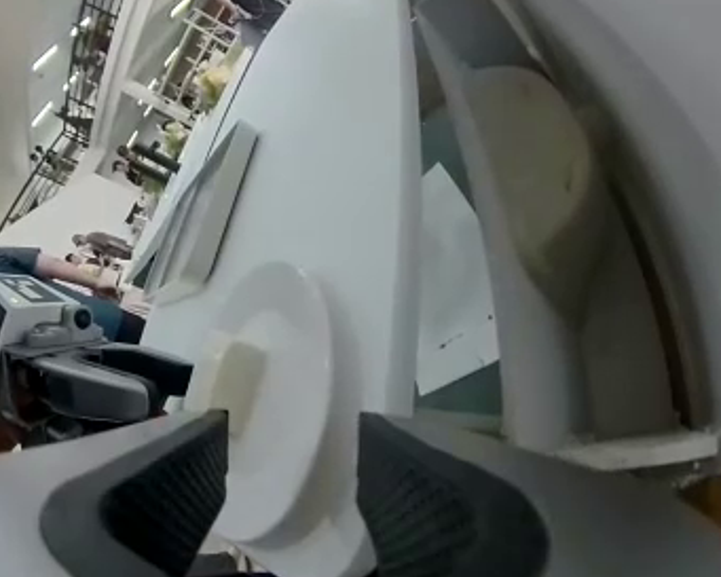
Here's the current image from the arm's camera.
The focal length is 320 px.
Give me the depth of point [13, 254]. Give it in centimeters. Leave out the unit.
94.0
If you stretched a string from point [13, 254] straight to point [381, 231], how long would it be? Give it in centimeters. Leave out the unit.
178.3
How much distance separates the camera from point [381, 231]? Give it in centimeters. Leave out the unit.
16.0
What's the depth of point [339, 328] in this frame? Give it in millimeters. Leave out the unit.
157
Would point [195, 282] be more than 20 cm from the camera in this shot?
Yep.
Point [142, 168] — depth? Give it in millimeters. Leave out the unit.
998
